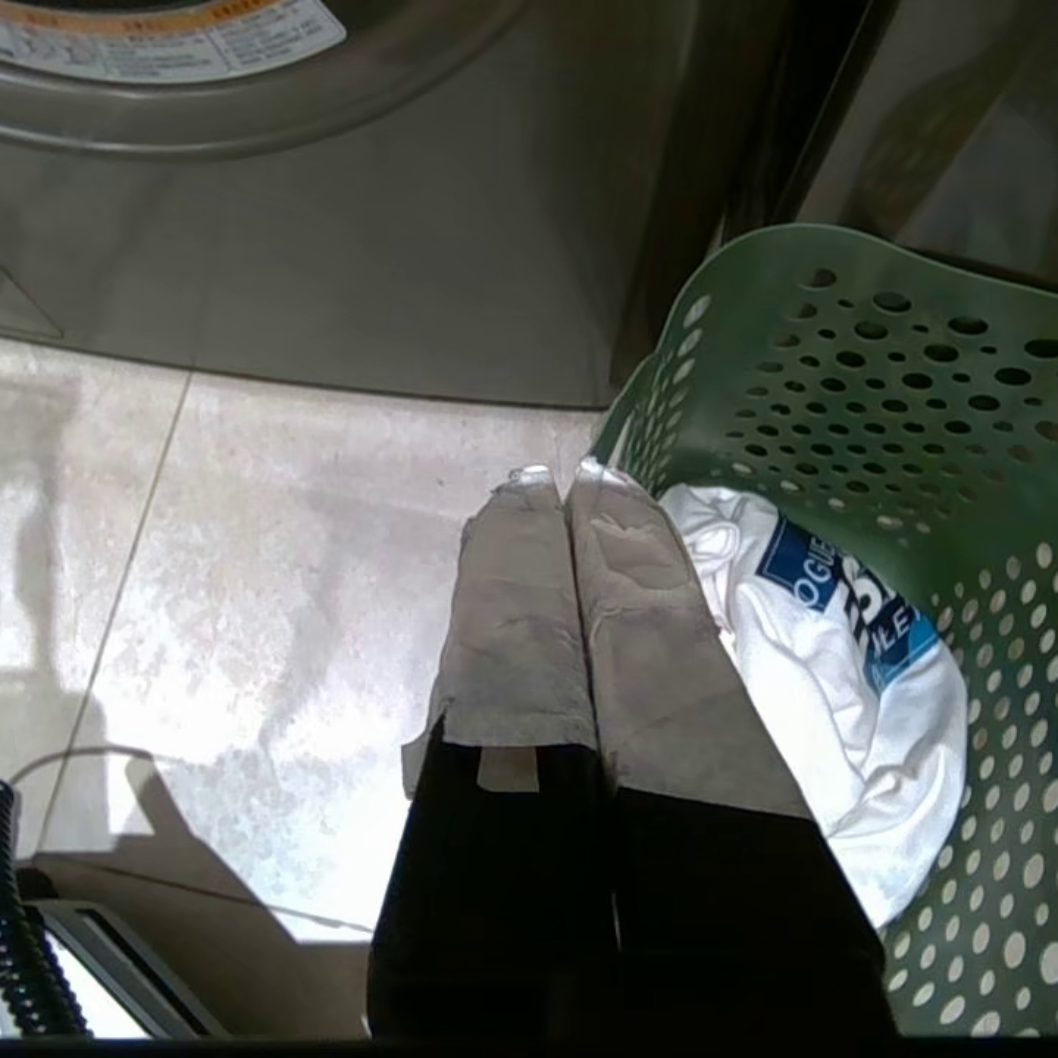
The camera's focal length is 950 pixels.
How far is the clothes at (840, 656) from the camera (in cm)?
57.9
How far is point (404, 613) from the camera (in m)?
0.730
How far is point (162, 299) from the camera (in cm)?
66.2
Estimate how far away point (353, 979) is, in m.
0.652
